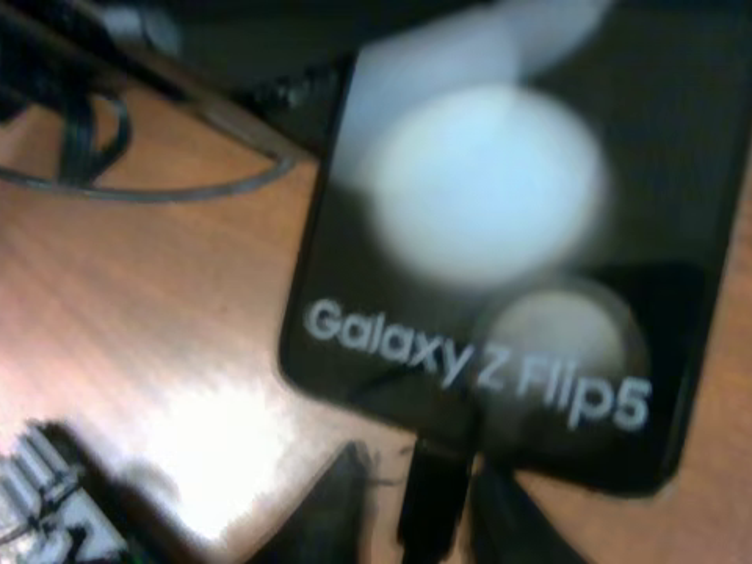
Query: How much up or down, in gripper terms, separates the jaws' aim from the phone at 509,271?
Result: 3.7 centimetres up
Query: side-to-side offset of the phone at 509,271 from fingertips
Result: 1.5 centimetres to the right
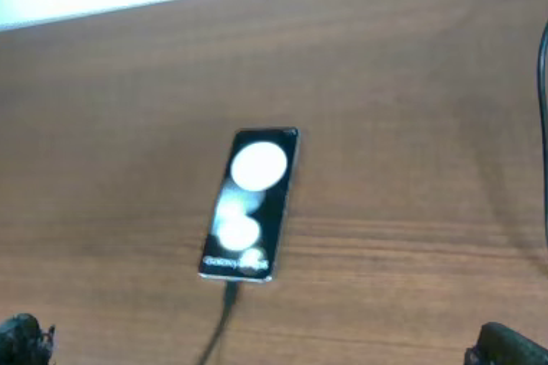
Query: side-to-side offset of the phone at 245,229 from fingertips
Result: 1.8 centimetres to the left
